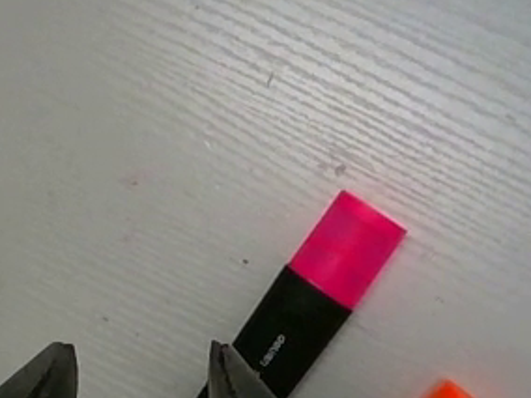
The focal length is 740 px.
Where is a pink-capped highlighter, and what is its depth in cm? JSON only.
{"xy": [335, 266], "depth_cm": 24.2}
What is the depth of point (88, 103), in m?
0.278
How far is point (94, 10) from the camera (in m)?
0.276
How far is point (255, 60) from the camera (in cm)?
26.1
